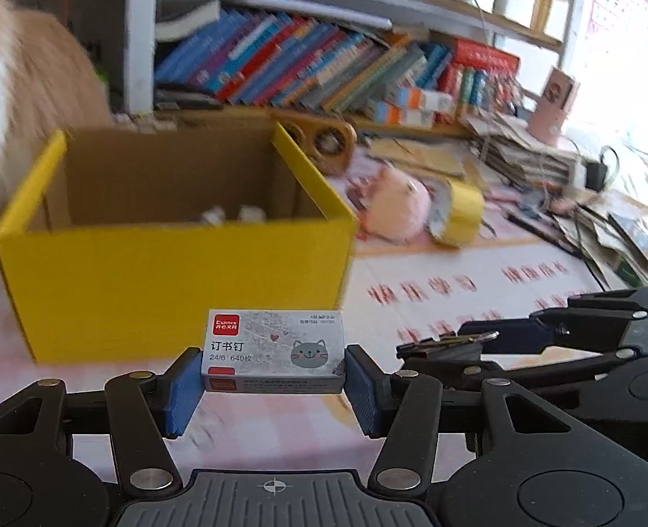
<question>Determine whether the surface at column 402, row 421 is positioned at a distance of less than 20 cm from the camera.
a. No b. Yes</question>
<answer>b.</answer>
<question>I want to know how far the surface at column 184, row 22 is from the camera.
a. 39.8 cm b. 60.7 cm</question>
<answer>b.</answer>
<question>How far does the camera sit from the surface at column 228, row 430?
a. 48.1 cm b. 7.7 cm c. 26.1 cm d. 14.1 cm</question>
<answer>c.</answer>
